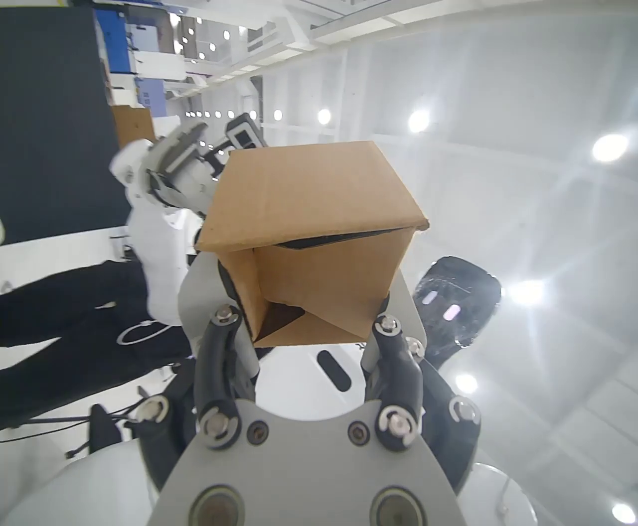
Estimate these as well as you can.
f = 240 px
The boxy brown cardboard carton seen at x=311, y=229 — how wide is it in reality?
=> 0.075 m
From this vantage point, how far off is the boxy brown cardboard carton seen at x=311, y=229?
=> Maybe 0.081 m.
